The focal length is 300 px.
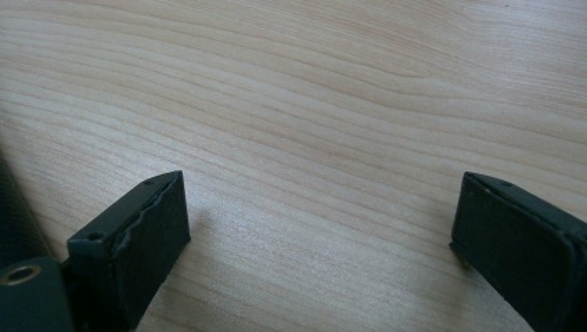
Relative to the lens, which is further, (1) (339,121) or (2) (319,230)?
(1) (339,121)

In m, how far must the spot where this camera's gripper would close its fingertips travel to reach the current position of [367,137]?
0.026

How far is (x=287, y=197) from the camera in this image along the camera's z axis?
104 millimetres

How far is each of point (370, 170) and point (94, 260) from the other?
0.280 ft

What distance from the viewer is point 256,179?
0.108m

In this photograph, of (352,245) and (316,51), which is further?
(316,51)

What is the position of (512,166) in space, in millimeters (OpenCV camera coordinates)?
(80, 0, 109)

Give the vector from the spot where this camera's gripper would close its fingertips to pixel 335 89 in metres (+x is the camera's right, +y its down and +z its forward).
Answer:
(0.009, -0.039, 0.014)

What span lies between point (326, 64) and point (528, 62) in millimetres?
90

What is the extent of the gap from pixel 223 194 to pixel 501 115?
0.113 meters

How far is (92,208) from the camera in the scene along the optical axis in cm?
10.3

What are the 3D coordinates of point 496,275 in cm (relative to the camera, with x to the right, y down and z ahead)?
(4.8, 2.6, 7.1)

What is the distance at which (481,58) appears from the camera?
135 mm

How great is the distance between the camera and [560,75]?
0.425 ft

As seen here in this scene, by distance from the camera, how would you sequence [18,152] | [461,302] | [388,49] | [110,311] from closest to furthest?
[110,311] < [461,302] < [18,152] < [388,49]

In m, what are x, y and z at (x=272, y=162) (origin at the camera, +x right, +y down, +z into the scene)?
(-0.008, -0.001, 0.111)

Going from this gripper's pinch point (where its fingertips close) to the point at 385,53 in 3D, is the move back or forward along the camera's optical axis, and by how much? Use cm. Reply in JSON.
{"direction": "forward", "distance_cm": 2.4}

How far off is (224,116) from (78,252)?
0.076 m

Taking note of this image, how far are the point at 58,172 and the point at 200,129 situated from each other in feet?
0.174

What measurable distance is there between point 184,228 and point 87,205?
39 millimetres

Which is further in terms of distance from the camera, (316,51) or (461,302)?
(316,51)

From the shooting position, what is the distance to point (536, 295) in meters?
0.061

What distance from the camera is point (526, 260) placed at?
6.3 cm

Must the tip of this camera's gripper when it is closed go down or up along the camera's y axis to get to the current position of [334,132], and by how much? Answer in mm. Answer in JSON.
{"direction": "up", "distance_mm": 20}

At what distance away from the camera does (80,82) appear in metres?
0.130

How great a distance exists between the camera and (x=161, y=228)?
72 millimetres

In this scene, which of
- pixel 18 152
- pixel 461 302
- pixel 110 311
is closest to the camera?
pixel 110 311
